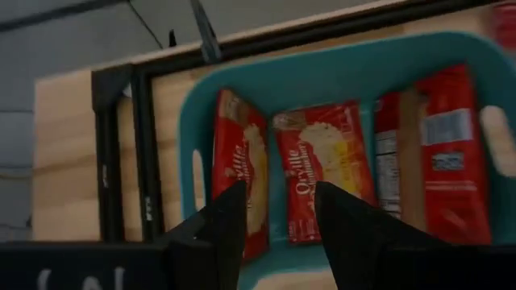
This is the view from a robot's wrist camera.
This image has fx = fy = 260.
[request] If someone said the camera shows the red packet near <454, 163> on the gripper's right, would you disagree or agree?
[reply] agree
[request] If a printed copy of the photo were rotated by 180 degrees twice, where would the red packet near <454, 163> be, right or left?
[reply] right
